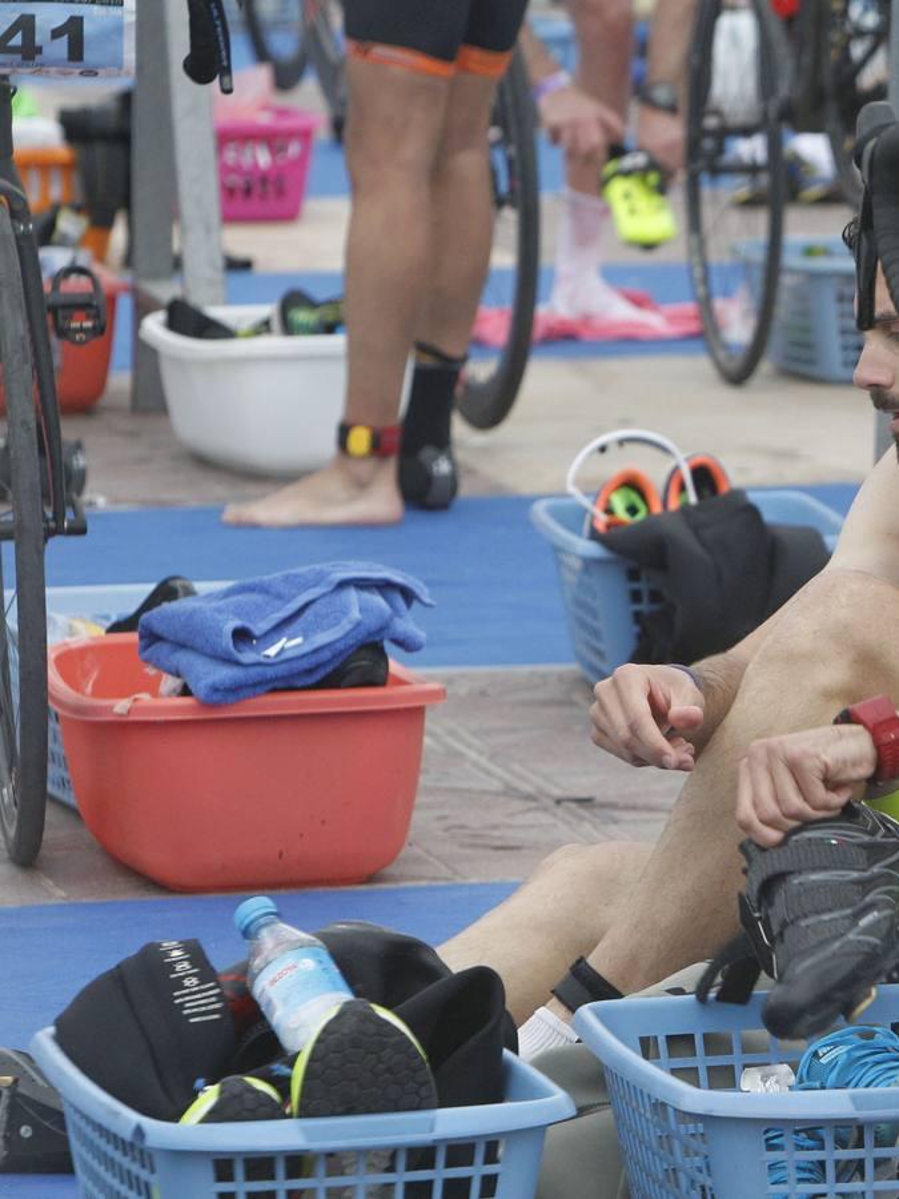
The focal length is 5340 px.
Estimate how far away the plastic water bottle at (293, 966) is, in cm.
461.3
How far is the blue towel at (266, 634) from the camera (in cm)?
666.8
